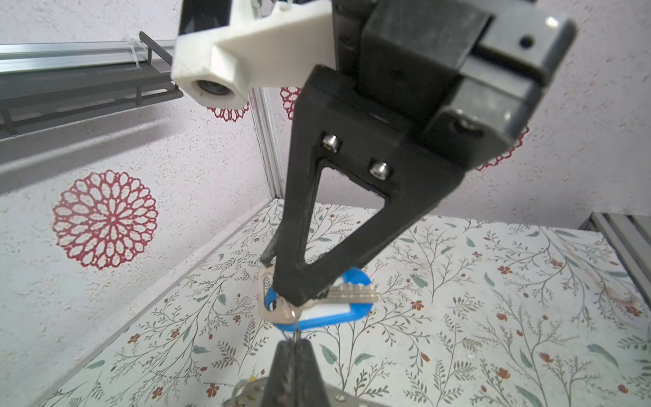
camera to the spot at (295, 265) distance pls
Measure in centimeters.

10.7 centimeters

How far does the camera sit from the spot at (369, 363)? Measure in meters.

0.337 meters

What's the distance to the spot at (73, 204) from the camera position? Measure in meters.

0.371 meters

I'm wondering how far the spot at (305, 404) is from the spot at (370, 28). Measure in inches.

3.7 inches

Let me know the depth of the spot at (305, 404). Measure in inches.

2.5 inches

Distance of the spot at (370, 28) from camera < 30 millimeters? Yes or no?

no

